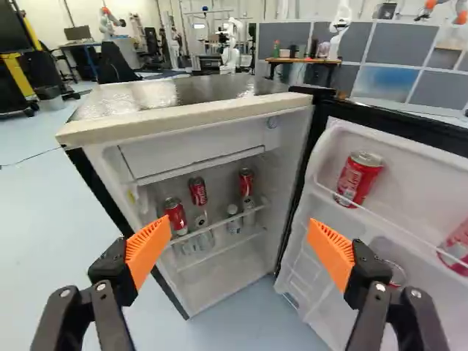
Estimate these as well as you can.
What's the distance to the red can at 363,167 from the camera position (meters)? 0.297
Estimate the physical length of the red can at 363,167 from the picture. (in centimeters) 10.9
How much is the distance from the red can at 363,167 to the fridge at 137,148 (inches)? 16.4
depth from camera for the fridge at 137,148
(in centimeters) 34.0
